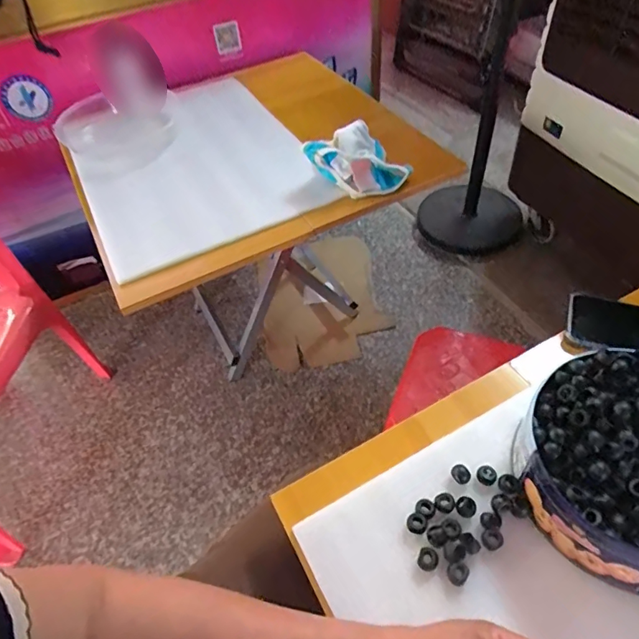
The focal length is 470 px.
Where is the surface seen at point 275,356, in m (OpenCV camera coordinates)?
(-0.109, 0.094, 1.189)

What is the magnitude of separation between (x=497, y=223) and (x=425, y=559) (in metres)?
1.135

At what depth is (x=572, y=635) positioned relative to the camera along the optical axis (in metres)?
0.363

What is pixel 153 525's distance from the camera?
0.940 m

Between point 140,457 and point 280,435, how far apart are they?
1.039 feet

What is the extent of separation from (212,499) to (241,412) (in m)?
0.207

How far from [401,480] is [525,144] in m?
1.093

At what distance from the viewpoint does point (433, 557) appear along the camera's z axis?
0.394m

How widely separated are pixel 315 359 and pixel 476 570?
31.99 inches

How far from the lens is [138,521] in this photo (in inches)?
37.46

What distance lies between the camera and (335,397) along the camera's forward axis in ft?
3.671

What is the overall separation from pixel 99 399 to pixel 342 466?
90.7 centimetres

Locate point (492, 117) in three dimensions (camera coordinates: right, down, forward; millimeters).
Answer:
(459, -536, 1250)

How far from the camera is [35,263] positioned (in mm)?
1332

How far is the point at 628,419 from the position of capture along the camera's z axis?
38.5cm

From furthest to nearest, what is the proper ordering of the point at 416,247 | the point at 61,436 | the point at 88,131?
the point at 416,247
the point at 61,436
the point at 88,131

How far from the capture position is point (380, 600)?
1.271 feet

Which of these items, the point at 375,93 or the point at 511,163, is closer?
the point at 511,163

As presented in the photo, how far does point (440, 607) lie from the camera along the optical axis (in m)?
0.376

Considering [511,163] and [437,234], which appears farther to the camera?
[437,234]

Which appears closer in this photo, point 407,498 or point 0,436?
point 407,498

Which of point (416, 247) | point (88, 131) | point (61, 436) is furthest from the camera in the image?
point (416, 247)

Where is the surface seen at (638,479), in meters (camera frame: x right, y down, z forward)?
(0.259, 0.130, 0.378)
